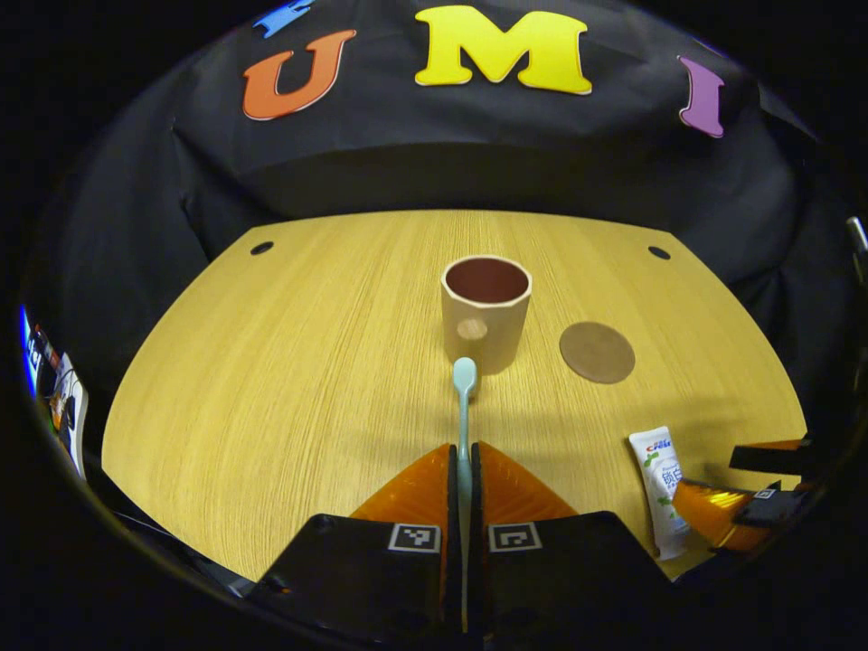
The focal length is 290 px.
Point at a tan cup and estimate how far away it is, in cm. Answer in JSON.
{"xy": [486, 283], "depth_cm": 23.1}
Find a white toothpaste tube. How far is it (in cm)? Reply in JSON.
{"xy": [651, 441], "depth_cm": 17.3}
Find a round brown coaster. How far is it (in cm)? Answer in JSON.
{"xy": [599, 355], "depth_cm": 25.5}
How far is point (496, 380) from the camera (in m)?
0.237
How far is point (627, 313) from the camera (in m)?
0.300
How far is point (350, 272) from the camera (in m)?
0.343
